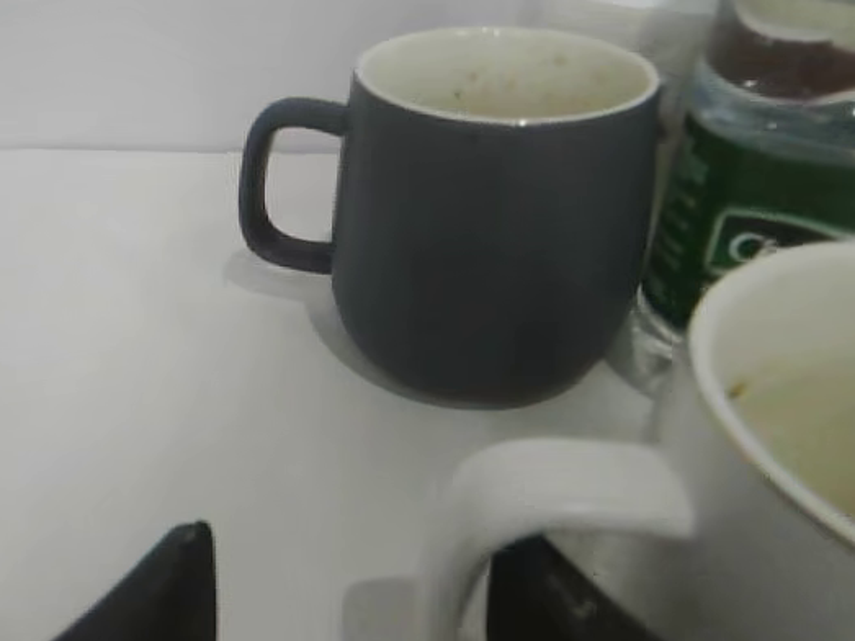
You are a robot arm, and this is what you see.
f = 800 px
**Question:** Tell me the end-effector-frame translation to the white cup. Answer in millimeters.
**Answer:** right 44 mm; up 18 mm; back 7 mm

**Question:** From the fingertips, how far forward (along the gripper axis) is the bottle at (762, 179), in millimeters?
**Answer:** 88 mm

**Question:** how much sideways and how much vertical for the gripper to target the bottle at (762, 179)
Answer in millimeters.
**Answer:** right 94 mm; up 49 mm

